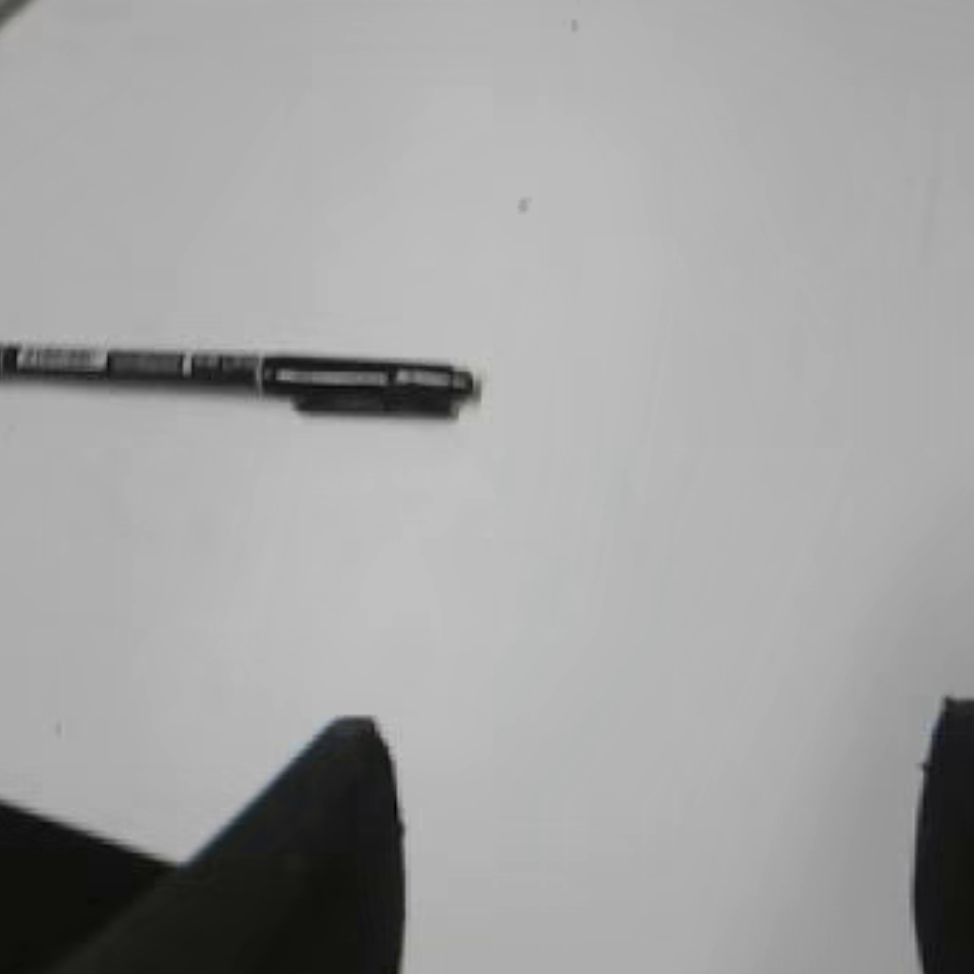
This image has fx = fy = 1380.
Query: How should I move, left or right, to get my gripper in line with the black pen at 195,370? Answer in JSON.
Result: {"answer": "left"}
Query: From the tips of the fingers, how far forward along the approach axis is the black pen at 195,370, in cm? Answer in JSON.
Result: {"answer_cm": 21.7}
